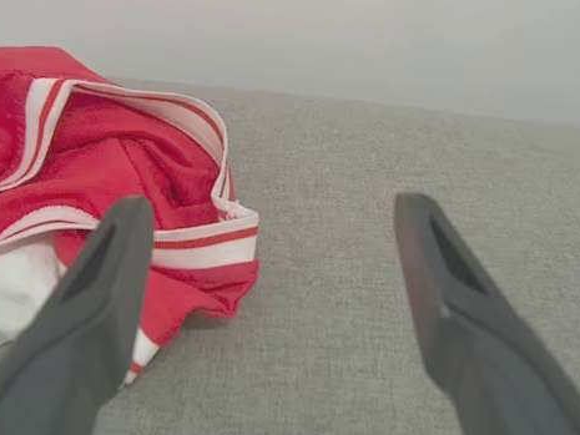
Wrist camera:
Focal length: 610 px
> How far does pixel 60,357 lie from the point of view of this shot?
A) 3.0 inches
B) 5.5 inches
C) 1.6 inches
A
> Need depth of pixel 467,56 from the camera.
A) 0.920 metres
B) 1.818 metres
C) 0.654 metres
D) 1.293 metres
C
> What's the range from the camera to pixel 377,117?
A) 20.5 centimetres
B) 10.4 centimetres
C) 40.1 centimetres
C
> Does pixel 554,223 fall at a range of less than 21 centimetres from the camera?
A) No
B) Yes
A
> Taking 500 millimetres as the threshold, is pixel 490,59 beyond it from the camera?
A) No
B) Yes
B
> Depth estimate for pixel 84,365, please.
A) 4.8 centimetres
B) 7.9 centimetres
B
